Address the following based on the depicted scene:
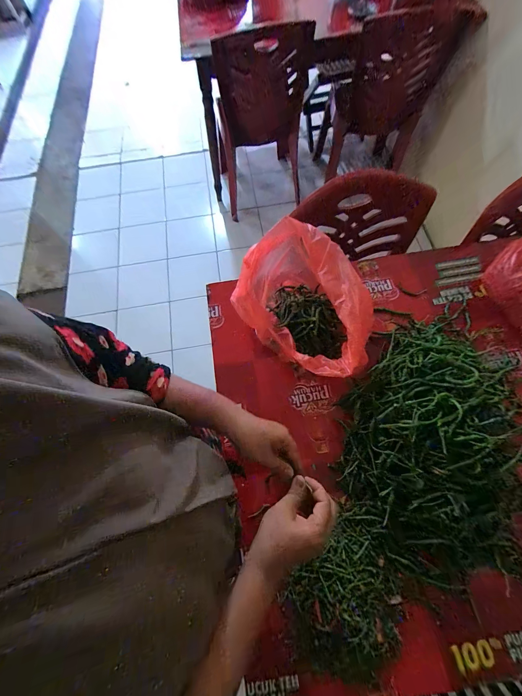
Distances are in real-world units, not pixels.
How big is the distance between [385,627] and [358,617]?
4.6 centimetres

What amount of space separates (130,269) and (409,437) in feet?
5.564

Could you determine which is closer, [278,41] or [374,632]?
[374,632]

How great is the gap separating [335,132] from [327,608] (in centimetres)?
226.0

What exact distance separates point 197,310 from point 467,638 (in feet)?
5.021

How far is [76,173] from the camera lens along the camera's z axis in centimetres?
189.7

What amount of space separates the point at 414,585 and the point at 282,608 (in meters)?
0.224

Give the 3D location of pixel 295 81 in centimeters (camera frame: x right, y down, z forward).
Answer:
(15.1, -116.1, 120.0)

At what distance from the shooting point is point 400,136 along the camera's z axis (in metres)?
1.569

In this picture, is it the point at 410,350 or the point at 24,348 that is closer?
the point at 24,348

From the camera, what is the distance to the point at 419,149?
154.7 centimetres

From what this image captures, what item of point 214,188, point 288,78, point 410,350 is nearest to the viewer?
point 410,350

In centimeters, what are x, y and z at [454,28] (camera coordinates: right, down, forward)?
(80.5, -133.1, 114.7)

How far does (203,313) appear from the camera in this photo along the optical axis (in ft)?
5.306

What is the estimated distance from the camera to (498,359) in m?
0.606

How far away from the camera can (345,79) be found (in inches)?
53.44

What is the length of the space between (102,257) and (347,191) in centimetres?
179.0

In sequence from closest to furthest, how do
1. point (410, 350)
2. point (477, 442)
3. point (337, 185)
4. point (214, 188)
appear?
point (477, 442)
point (410, 350)
point (337, 185)
point (214, 188)

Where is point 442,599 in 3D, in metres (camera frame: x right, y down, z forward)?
(0.303, 0.420, 0.461)

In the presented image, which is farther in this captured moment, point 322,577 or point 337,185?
point 337,185

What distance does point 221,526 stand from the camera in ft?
1.054

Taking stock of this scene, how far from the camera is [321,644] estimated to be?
441mm

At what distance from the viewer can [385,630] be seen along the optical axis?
0.435m
